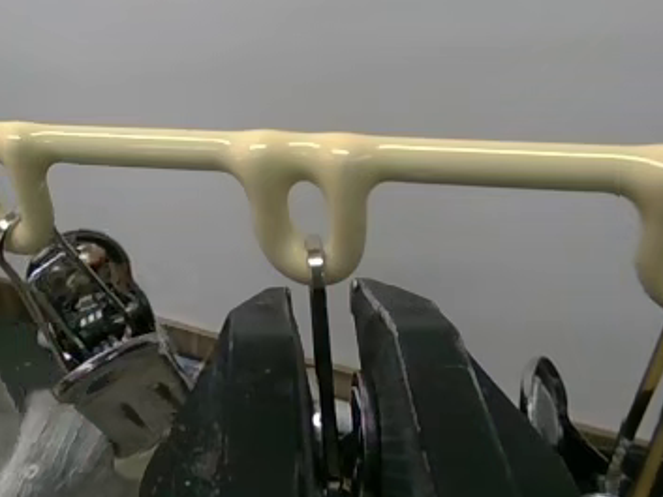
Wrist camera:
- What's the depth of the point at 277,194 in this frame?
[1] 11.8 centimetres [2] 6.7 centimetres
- [1]
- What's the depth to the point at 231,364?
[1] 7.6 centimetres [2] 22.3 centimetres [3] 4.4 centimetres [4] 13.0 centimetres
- [1]
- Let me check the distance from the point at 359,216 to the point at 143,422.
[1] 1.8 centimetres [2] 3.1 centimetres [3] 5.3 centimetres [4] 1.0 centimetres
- [3]
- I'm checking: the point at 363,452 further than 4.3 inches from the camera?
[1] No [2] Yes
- [1]
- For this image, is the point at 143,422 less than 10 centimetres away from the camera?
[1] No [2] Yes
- [1]
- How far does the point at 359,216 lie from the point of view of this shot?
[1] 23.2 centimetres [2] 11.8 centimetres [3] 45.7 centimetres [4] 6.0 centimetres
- [2]
